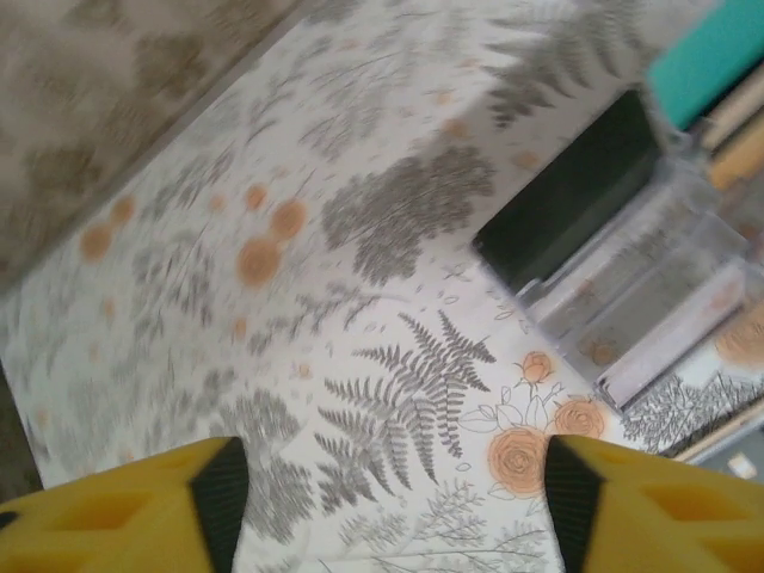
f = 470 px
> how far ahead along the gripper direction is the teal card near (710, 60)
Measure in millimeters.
about 147 mm
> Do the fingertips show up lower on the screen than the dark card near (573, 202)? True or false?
true
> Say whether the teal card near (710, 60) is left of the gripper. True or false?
false
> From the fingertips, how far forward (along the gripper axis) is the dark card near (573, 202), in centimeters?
about 12.4 cm
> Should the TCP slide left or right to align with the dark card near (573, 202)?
right
